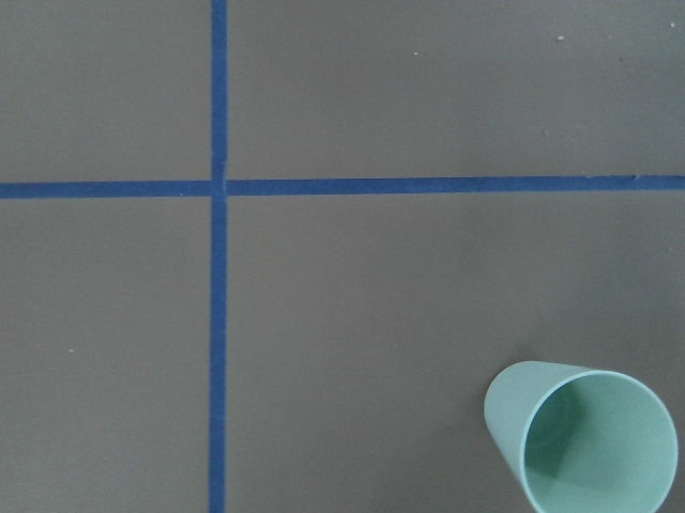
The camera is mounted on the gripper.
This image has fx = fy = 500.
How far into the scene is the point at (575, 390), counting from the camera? I'd estimate 30.5 centimeters.
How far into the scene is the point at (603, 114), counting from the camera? I'd estimate 32.3 centimeters.
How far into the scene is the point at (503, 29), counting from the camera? I'd estimate 32.1 centimeters.
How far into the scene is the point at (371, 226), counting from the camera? I'd estimate 31.5 centimeters.
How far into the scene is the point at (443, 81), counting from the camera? I'd estimate 31.8 centimeters.
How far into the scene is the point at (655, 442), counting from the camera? I'd estimate 24.9 centimeters.
